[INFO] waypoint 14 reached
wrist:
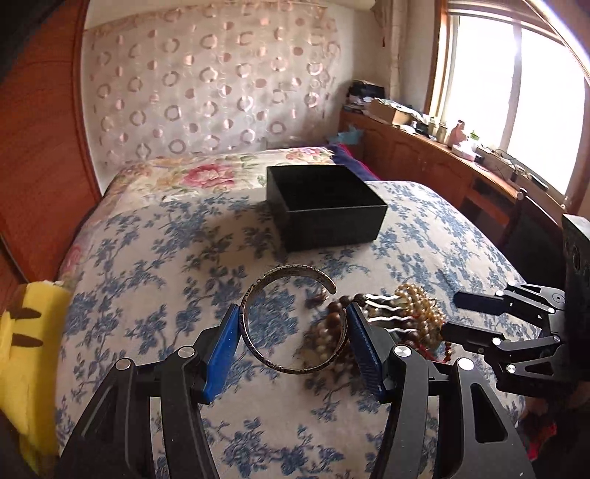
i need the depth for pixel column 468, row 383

about 5.0 cm

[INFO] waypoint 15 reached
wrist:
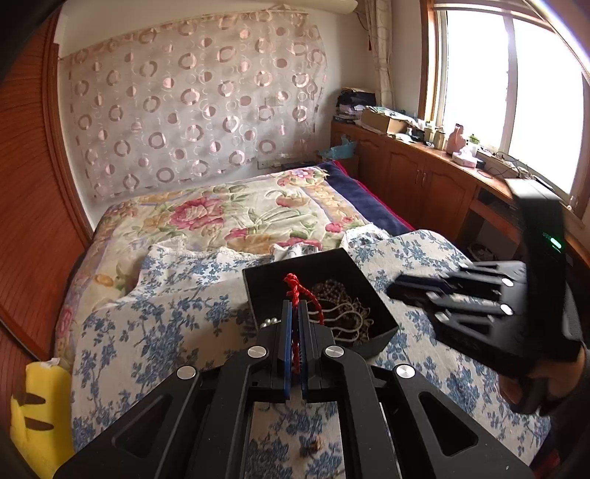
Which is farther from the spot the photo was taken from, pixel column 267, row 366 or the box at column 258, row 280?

the box at column 258, row 280

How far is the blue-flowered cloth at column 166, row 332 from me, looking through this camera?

about 24.2 cm

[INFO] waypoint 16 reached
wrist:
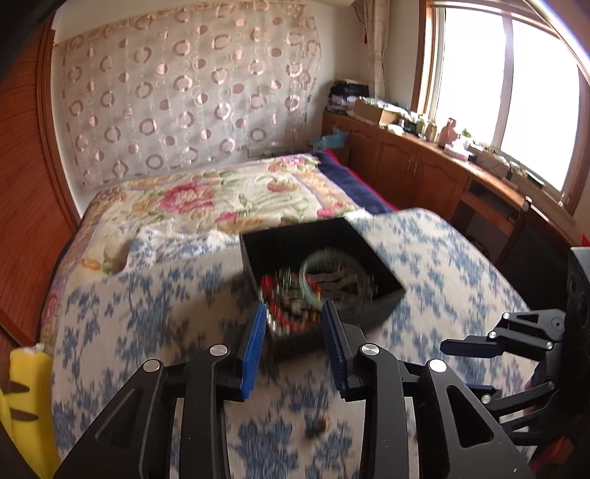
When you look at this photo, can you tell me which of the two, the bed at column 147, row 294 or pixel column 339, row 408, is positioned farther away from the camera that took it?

the bed at column 147, row 294

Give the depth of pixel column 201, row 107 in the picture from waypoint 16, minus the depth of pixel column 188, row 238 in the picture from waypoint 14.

118.5 cm

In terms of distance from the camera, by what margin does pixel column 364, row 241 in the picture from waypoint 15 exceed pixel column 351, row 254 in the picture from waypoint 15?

about 45.3 cm

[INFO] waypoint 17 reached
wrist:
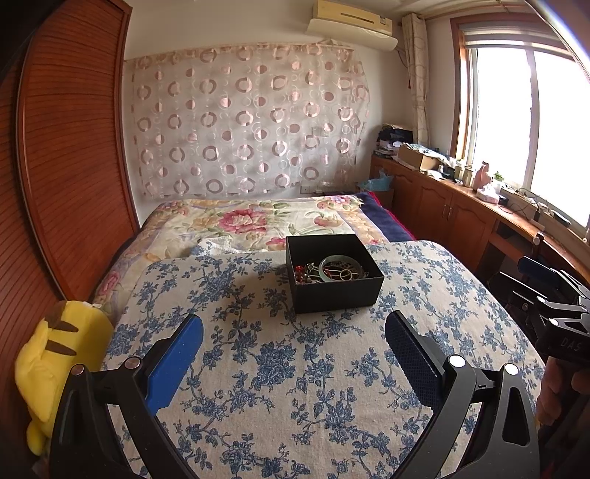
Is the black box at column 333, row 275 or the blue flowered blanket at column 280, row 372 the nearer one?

the blue flowered blanket

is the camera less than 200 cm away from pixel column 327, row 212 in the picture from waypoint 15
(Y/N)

Y

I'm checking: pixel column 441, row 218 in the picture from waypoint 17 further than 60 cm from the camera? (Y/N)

Y

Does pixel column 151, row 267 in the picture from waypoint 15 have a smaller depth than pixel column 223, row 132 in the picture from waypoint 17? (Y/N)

Y

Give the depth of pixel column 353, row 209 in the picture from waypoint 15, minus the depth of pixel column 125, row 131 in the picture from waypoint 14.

-32.3 cm

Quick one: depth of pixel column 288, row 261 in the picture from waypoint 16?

about 27.3 cm

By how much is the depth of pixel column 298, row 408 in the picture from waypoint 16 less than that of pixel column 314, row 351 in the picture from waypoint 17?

10.6 cm

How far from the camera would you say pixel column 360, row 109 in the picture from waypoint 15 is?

about 167.3 cm

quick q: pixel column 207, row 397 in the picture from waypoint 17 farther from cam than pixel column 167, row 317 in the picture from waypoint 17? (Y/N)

N

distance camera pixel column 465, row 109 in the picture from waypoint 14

about 121.3 cm

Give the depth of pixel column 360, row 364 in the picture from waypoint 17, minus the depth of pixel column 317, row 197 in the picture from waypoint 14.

-11.4 cm

